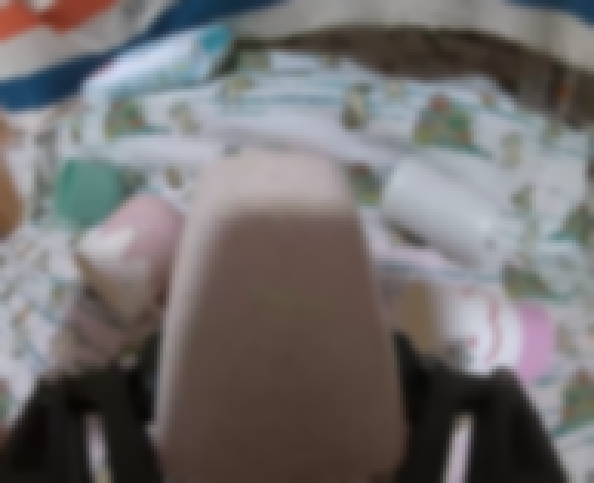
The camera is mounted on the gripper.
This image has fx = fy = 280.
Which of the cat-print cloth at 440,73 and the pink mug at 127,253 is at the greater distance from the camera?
The cat-print cloth is farther.
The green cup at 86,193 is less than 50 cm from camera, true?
yep
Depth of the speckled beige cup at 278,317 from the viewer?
7.0 cm from the camera.
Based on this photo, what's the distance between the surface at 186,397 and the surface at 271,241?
Best guess: 4.9 cm.
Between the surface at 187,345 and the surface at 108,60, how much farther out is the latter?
That's about 24.9 cm.
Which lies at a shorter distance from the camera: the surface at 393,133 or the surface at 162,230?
I'd say the surface at 162,230.
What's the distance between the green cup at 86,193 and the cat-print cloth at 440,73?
approx 48.8 cm
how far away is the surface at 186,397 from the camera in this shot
I'd say 5.7 cm.
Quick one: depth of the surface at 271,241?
The surface at 271,241 sits about 8.2 cm away.
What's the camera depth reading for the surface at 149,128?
Maybe 30.5 cm.
